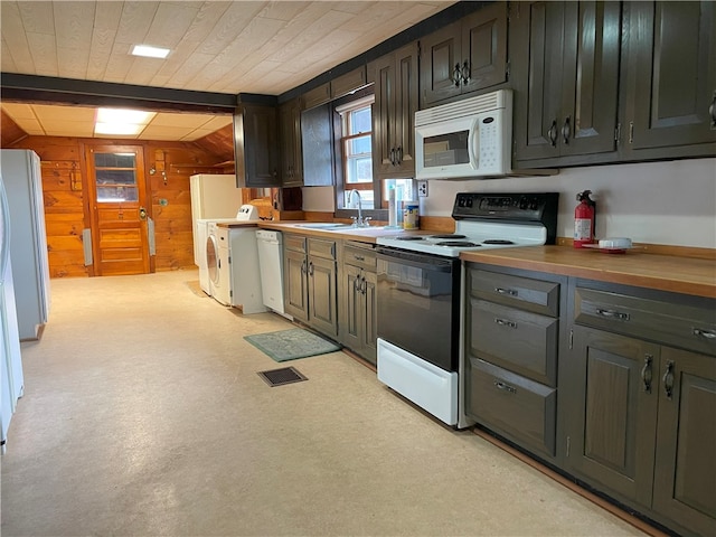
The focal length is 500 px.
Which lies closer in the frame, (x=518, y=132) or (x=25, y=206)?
(x=518, y=132)

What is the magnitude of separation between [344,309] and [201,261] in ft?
10.3

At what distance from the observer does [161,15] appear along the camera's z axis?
9.37 feet

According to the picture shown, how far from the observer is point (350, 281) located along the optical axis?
11.5ft

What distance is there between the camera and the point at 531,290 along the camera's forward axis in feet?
6.59

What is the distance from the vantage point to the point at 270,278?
4.95 m

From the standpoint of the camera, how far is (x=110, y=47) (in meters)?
3.43

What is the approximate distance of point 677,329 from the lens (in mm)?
1518

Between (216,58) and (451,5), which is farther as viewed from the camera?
(216,58)

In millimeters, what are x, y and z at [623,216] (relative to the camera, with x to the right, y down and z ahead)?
(1208, -236, 2295)

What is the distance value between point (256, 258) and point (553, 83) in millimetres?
3586

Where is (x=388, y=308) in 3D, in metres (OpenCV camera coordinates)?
(0.18, 0.23, 2.93)

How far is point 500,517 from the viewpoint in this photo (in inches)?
72.4

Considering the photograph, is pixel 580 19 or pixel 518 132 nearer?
pixel 580 19

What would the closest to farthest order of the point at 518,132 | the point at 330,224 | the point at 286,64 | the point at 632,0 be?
the point at 632,0 → the point at 518,132 → the point at 286,64 → the point at 330,224

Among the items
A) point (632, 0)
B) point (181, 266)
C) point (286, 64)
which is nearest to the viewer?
point (632, 0)

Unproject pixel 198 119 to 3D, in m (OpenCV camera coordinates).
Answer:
(-2.02, -1.89, 6.38)

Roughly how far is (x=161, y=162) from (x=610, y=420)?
7.83m

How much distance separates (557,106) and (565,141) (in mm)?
161

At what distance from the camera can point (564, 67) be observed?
7.13ft

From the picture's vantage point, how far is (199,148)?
8.34 metres

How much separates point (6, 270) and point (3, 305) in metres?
0.20

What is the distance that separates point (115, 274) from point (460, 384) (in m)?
7.02
